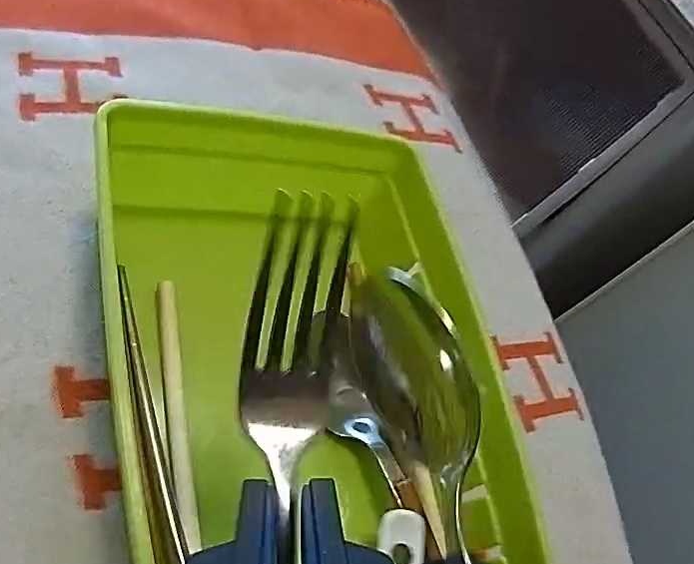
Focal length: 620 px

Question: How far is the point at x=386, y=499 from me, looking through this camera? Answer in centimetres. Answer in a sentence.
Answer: Relative to the camera, the point at x=386, y=499 sits at a depth of 19.8 cm.

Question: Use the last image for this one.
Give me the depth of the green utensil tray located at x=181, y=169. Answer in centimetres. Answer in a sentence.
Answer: The camera is separated from the green utensil tray located at x=181, y=169 by 20.2 cm.

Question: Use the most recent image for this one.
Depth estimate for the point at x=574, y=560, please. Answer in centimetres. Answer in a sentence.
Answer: By my estimate, the point at x=574, y=560 is 22.3 cm from the camera.

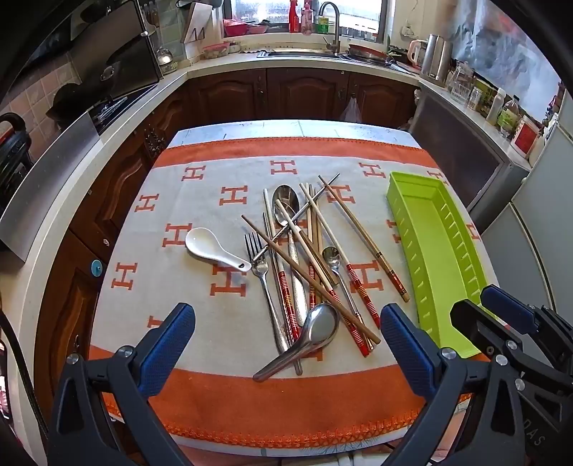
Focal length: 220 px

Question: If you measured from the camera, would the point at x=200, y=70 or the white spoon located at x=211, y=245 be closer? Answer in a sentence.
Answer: Of the point at x=200, y=70 and the white spoon located at x=211, y=245, the lower depth value goes to the white spoon located at x=211, y=245.

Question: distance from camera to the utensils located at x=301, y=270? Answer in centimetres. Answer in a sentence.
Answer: Looking through the camera, the utensils located at x=301, y=270 are about 26.5 cm away.

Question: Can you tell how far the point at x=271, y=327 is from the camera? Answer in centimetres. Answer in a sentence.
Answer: Relative to the camera, the point at x=271, y=327 sits at a depth of 23.8 cm.

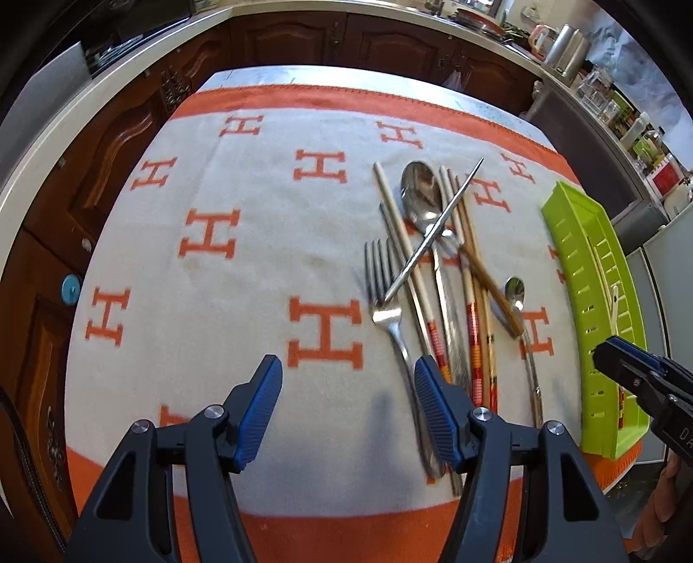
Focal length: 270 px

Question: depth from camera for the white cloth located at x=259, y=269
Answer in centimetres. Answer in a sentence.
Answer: By my estimate, the white cloth located at x=259, y=269 is 17.4 cm from the camera.

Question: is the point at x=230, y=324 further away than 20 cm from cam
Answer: nope

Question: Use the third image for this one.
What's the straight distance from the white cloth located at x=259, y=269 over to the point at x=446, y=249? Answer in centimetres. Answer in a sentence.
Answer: The vector from the white cloth located at x=259, y=269 to the point at x=446, y=249 has a length of 14.3 cm.

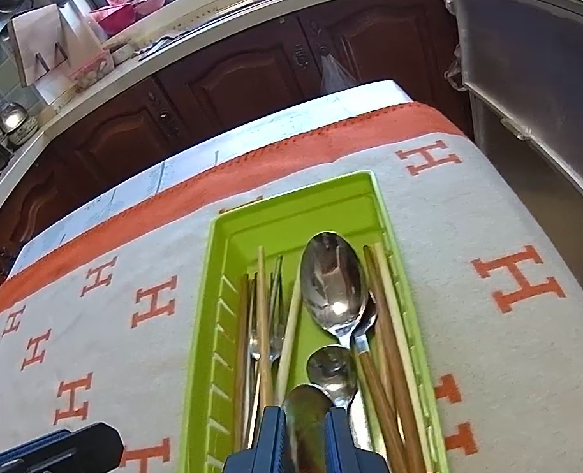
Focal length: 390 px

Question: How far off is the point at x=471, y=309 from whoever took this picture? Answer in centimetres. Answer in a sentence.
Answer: From the lens, the point at x=471, y=309 is about 20.7 cm away.

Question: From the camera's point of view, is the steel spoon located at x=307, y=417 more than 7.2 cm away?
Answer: yep

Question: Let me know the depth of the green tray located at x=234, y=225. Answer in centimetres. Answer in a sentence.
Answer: The green tray located at x=234, y=225 has a depth from the camera of 28.4 cm.

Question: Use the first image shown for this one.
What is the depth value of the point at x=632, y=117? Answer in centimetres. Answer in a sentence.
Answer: In camera coordinates, the point at x=632, y=117 has a depth of 55.0 cm.

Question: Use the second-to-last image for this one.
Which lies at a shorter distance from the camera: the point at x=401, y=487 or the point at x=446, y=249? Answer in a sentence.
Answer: Comparing how far the point at x=401, y=487 and the point at x=446, y=249 are from the camera, the nearer is the point at x=401, y=487.

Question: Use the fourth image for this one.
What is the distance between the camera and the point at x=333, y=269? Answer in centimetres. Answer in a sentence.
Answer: In camera coordinates, the point at x=333, y=269 has a depth of 22.8 cm.

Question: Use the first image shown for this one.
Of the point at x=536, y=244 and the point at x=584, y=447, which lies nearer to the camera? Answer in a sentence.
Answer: Of the point at x=536, y=244 and the point at x=584, y=447, the lower depth value goes to the point at x=584, y=447.

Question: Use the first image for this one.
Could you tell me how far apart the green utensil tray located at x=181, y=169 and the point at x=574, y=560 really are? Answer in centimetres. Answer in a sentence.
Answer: From the green utensil tray located at x=181, y=169 to the point at x=574, y=560 it is 21.5 cm.

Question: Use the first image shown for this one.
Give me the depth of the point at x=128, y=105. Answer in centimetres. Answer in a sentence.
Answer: The point at x=128, y=105 lies at roughly 17.5 cm from the camera.

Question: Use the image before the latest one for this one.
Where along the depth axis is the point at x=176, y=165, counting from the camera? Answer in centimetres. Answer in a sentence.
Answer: The estimated depth of the point at x=176, y=165 from the camera is 20.5 cm.

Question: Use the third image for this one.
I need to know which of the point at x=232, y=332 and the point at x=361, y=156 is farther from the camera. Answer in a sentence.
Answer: Given the point at x=232, y=332 and the point at x=361, y=156, the farther one from the lens is the point at x=361, y=156.

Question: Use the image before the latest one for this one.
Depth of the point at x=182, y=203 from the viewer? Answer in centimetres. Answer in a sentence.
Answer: The distance between the lens and the point at x=182, y=203 is 18.8 cm.

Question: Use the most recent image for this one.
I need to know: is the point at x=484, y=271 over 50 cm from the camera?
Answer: nope

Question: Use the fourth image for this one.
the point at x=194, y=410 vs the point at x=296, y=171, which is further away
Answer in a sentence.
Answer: Of the pair the point at x=194, y=410 and the point at x=296, y=171, the one farther out is the point at x=296, y=171.

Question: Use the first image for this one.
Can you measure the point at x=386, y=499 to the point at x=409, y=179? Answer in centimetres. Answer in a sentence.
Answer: The Euclidean distance from the point at x=386, y=499 to the point at x=409, y=179 measures 11.6 cm.

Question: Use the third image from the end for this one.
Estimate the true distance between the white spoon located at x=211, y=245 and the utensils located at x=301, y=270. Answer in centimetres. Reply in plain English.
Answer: Straight-line distance, the white spoon located at x=211, y=245 to the utensils located at x=301, y=270: 13.0 cm.

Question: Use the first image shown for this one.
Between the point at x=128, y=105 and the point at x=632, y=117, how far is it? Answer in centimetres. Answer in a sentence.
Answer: Measured in 3D, the distance from the point at x=632, y=117 to the point at x=128, y=105 is 52.5 cm.

